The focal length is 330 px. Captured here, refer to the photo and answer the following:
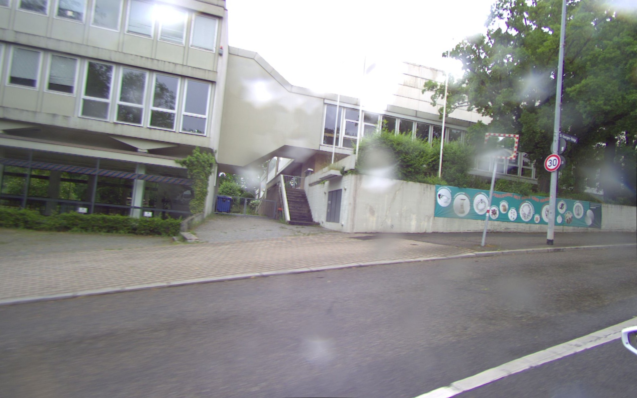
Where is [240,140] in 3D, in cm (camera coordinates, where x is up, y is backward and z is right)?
(401, -2219, -548)

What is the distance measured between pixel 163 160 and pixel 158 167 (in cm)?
183

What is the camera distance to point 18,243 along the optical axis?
8.63m

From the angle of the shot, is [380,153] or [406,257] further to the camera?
[380,153]

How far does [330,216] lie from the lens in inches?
636

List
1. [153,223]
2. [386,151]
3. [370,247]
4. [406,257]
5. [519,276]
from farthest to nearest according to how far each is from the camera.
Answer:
1. [153,223]
2. [386,151]
3. [370,247]
4. [406,257]
5. [519,276]

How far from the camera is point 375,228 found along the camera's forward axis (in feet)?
47.1

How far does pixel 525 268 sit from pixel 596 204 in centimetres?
1653

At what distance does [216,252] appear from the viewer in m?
7.96

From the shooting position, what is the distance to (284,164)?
110ft

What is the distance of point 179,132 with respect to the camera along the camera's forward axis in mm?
16580

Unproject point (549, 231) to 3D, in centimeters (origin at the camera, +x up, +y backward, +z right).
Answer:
(-150, -1698, 1191)

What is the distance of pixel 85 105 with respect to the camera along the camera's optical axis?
53.8 feet

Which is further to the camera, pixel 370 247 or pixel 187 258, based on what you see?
pixel 370 247

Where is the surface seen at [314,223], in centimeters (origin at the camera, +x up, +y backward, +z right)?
(-116, -1793, -37)

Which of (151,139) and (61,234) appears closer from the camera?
(61,234)

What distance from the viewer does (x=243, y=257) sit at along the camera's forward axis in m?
7.52

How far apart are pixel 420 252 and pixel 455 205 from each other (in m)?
7.73

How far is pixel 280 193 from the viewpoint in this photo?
71.1ft

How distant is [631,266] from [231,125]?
815 inches

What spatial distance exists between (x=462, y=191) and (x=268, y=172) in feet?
123

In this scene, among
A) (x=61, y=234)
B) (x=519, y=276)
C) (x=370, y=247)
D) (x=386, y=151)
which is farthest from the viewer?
(x=386, y=151)

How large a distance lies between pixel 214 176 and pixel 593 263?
65.3ft
